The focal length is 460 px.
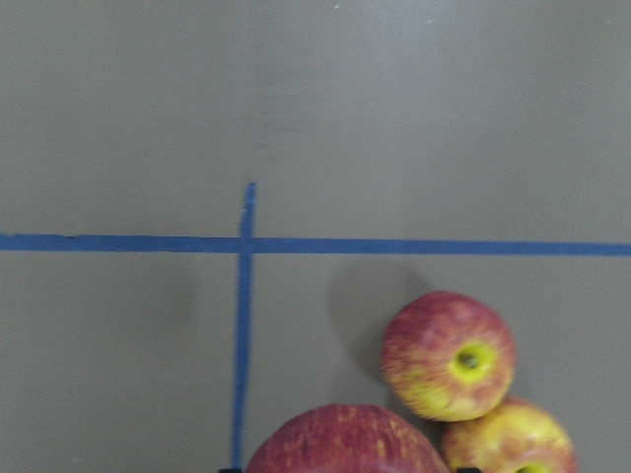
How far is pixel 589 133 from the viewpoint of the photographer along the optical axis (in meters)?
0.326

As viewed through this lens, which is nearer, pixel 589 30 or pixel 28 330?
pixel 28 330

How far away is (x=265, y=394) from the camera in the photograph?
0.908 feet

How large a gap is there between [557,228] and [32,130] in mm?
339

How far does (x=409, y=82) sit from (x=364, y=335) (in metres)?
0.169

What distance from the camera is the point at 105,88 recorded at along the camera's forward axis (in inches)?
10.56

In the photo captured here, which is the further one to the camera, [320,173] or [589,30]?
[589,30]

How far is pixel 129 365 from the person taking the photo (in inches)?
10.35

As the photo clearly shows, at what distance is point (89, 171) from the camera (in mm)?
264

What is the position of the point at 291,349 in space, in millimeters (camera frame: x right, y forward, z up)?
(-15, 281, -68)

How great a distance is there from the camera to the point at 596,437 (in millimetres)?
319

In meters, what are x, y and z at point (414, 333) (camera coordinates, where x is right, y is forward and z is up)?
(0.057, 0.262, -0.054)

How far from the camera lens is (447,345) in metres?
0.251

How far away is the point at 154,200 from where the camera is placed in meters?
0.270

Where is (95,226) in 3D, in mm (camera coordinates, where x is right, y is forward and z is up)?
(-127, 263, 7)

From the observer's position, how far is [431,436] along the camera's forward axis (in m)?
0.290

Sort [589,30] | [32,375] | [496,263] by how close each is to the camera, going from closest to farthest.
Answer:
1. [32,375]
2. [496,263]
3. [589,30]

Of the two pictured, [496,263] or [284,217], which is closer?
[284,217]

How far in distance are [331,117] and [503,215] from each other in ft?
0.438

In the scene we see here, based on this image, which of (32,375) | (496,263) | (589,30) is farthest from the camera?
(589,30)

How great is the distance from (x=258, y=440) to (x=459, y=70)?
0.896 ft

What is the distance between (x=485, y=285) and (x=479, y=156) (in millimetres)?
87

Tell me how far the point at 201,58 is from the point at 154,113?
0.148 feet
